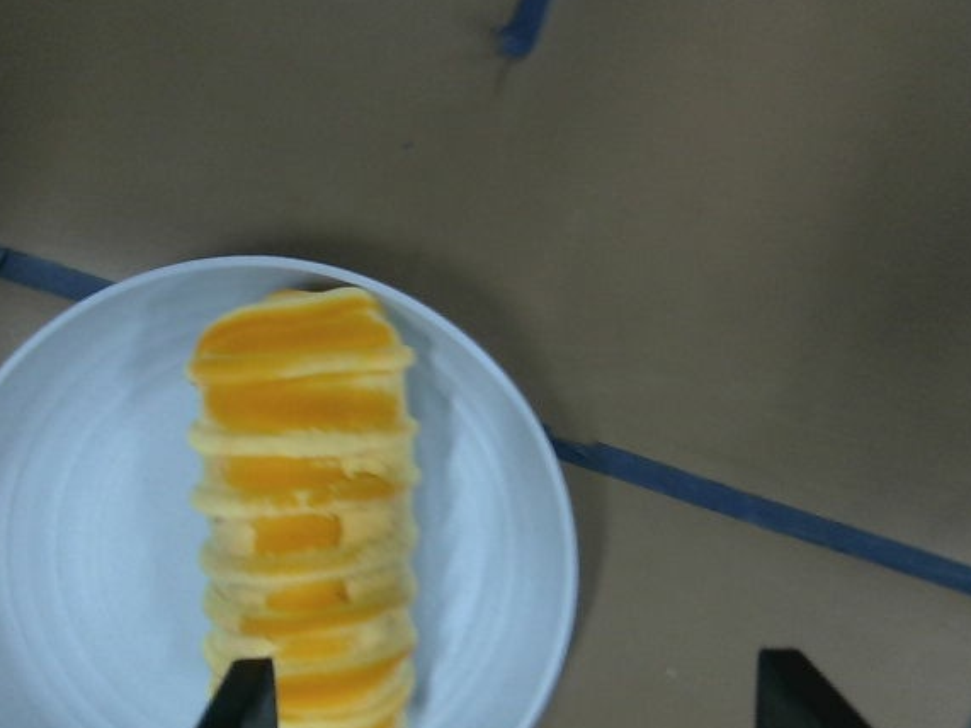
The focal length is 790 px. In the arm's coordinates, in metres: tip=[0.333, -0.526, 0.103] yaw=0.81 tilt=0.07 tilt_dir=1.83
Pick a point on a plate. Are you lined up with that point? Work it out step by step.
Plate: pixel (68, 534)
Going straight down, the gripper lands at: (480, 545)
Gap right in the picture ~ -0.137 m
Gap up in the picture ~ 0.008 m
Picture right, in the arm's axes = (cos(yaw), sin(yaw)) = (cos(0.81), sin(0.81)) = (0.689, 0.724)
Picture up, in the arm's axes = (-sin(yaw), cos(yaw)) = (-0.724, 0.689)
Move = gap right * picture right + gap up * picture up = -0.137 * (0.689, 0.724) + 0.008 * (-0.724, 0.689) = (-0.100, -0.094) m
Target = tip + move = (0.333, -0.526) + (-0.100, -0.094) = (0.233, -0.620) m
Length of the move = sqrt((-0.100)**2 + (-0.094)**2) = 0.137 m
Lined up (within 0.02 m)? 0.137 >= 0.02, so no
